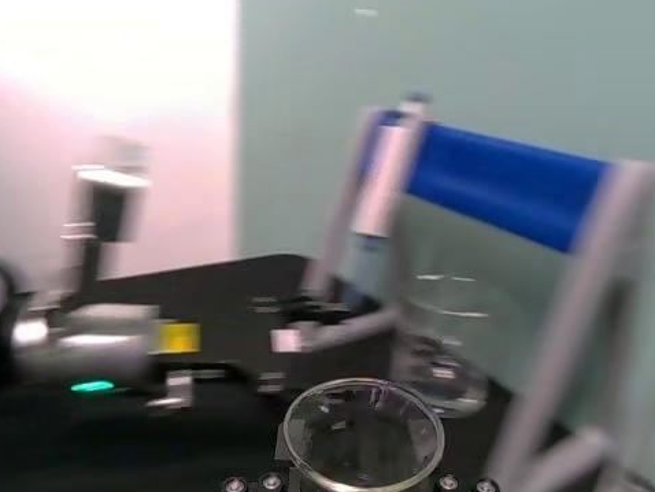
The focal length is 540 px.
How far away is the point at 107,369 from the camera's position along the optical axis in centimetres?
34.3

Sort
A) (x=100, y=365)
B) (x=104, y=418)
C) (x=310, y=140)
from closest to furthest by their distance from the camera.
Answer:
(x=100, y=365) < (x=104, y=418) < (x=310, y=140)

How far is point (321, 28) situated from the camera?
79.1 centimetres

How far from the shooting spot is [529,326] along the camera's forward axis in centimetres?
54.8

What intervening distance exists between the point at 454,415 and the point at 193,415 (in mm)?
249

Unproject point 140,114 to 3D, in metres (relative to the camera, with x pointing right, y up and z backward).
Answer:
(-0.337, 0.237, -0.985)

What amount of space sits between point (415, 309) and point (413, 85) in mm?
294

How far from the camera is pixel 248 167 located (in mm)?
1064

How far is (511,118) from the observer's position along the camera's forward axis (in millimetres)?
535

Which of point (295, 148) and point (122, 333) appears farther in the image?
point (295, 148)

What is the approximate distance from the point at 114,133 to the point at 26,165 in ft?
0.51

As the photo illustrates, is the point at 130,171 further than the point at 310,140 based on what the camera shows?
No

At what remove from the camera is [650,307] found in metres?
0.44

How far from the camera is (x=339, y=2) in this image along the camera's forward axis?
74.6 centimetres

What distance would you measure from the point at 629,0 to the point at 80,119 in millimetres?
837

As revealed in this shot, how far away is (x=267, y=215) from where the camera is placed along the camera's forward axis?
1.02 m

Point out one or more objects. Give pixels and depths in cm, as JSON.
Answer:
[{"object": "flask", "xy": [363, 437], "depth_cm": 17.3}]

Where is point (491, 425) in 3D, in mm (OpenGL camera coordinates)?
(158, -173, -510)
